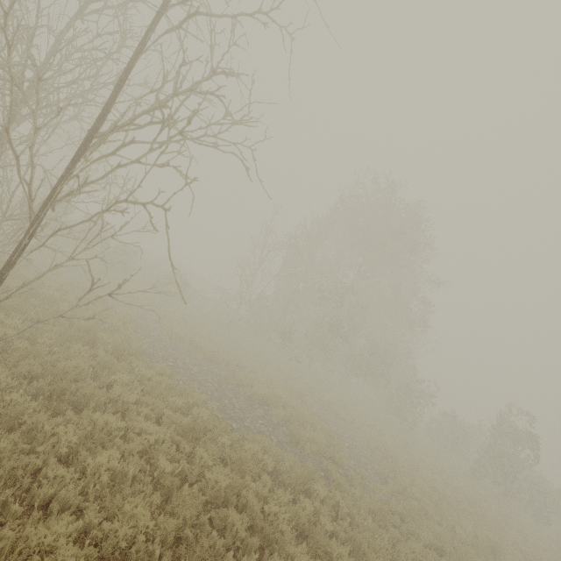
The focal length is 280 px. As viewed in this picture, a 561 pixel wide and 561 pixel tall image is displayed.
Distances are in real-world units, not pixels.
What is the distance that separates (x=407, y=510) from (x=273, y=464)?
602cm

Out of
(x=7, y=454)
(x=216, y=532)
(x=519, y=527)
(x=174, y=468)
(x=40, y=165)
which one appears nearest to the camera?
(x=7, y=454)

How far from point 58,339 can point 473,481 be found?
25.9 meters

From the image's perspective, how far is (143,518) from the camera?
15.2ft

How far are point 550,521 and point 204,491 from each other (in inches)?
1105

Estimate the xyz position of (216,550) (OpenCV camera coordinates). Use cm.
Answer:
(-124, 520, 539)

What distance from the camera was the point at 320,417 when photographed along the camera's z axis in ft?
54.4

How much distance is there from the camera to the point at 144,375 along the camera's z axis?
9820 mm

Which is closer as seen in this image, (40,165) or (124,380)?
(40,165)

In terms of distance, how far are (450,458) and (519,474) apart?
484 centimetres

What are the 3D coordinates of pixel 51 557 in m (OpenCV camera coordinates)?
(-3.07, 3.70, 3.75)

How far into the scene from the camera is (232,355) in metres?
18.4

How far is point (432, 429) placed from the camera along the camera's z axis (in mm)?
26828

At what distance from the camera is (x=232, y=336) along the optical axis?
22.1 meters

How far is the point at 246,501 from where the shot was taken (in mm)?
6887

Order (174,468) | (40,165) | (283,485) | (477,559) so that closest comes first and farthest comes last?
(174,468)
(40,165)
(283,485)
(477,559)

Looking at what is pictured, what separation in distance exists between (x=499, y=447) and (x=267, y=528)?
21.7 meters

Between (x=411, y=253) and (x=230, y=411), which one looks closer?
(x=230, y=411)

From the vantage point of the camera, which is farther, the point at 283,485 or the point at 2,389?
the point at 283,485

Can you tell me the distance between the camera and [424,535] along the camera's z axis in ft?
31.5

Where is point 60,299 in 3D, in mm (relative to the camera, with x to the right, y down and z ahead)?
(-8946, 765, 11383)

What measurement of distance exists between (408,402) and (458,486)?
6304mm

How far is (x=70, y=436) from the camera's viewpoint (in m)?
5.43
